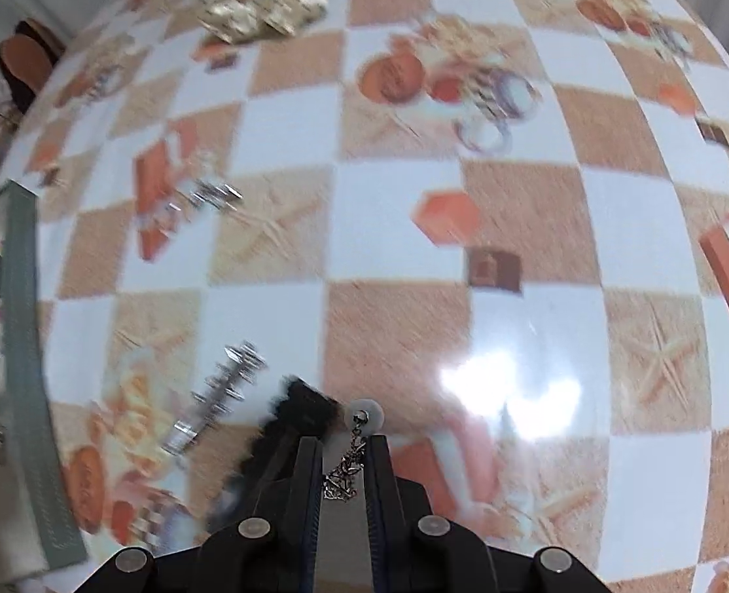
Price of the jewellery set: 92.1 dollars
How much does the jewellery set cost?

92.1 dollars

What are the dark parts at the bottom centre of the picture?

The gripper's jaws

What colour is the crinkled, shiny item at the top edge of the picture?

It is gold.

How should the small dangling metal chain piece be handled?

Grip it gently so the thin links don't bend, snag or break.

how far is it the tabletop at pixel (547,230) to the spot at pixel (285,426)
In centimetres, please. Tell me briefly.

approx 14.9 centimeters

